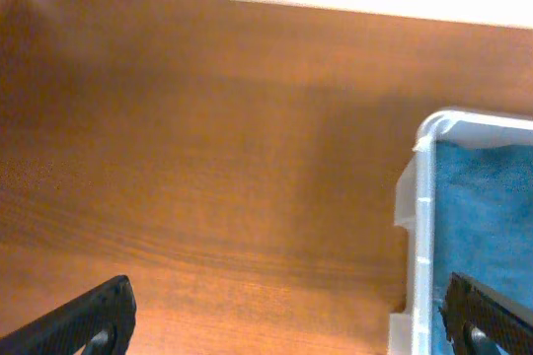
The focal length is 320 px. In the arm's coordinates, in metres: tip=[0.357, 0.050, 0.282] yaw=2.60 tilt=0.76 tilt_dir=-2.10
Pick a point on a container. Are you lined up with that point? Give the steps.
Container: at (479, 129)
Going straight down, the gripper lands at: (294, 282)
Error right in the image ~ 0.170 m
Error up in the image ~ 0.136 m
Image right, in the arm's axes = (cos(yaw), sin(yaw)) = (cos(2.60), sin(2.60)) = (-0.857, 0.516)
Image up, in the arm's axes = (-sin(yaw), cos(yaw)) = (-0.516, -0.857)
Move = error right * image right + error up * image up = 0.170 * (-0.857, 0.516) + 0.136 * (-0.516, -0.857) = (-0.216, -0.029) m
Target = tip + move = (0.357, 0.050) + (-0.216, -0.029) = (0.141, 0.021) m
Length of the move = sqrt((-0.216)**2 + (-0.029)**2) = 0.218 m
Lined up (within 0.02 m)? 0.218 >= 0.02, so no
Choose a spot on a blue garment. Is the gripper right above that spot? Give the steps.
Blue garment: at (520, 233)
Going straight down, the gripper lands at: (294, 282)
Error right in the image ~ 0.197 m
Error up in the image ~ 0.043 m
Image right, in the arm's axes = (cos(yaw), sin(yaw)) = (cos(2.60), sin(2.60)) = (-0.857, 0.516)
Image up, in the arm's axes = (-sin(yaw), cos(yaw)) = (-0.516, -0.857)
Move = error right * image right + error up * image up = 0.197 * (-0.857, 0.516) + 0.043 * (-0.516, -0.857) = (-0.191, 0.065) m
Target = tip + move = (0.357, 0.050) + (-0.191, 0.065) = (0.166, 0.115) m
Length of the move = sqrt((-0.191)**2 + 0.065**2) = 0.202 m
Lined up (within 0.02 m)? 0.202 >= 0.02, so no
